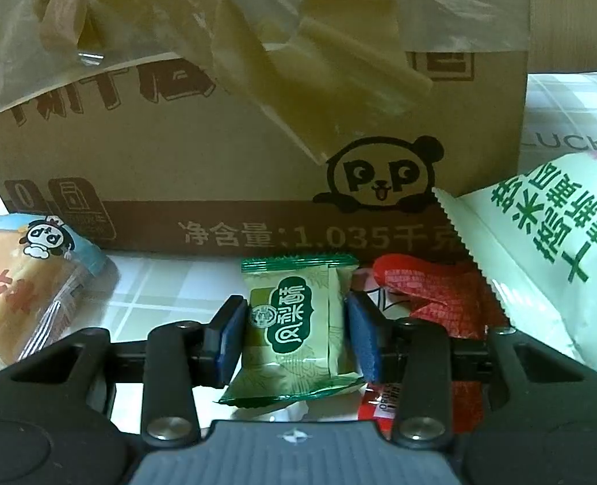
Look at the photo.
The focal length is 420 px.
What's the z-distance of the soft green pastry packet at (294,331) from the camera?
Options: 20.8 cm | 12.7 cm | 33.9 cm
12.7 cm
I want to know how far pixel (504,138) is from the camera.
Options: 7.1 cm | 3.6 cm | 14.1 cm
14.1 cm
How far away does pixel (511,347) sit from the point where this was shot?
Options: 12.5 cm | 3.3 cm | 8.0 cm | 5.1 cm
8.0 cm
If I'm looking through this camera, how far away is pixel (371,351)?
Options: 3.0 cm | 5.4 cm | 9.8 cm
9.8 cm
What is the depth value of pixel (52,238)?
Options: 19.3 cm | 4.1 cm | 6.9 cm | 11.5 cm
19.3 cm
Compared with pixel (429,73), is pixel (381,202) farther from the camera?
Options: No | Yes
Yes
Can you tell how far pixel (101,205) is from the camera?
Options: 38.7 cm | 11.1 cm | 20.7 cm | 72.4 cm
20.7 cm
